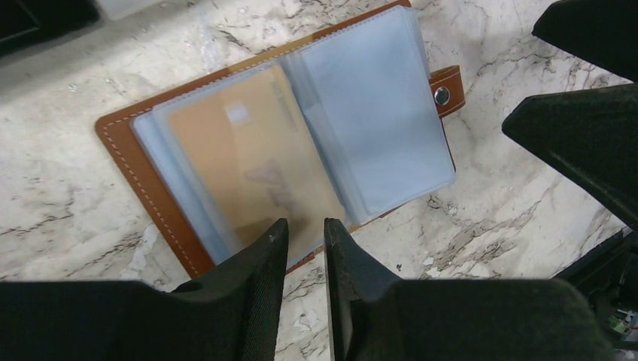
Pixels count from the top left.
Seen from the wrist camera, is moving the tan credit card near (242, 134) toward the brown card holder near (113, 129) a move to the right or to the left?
left
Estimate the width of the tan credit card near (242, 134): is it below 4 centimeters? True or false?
false
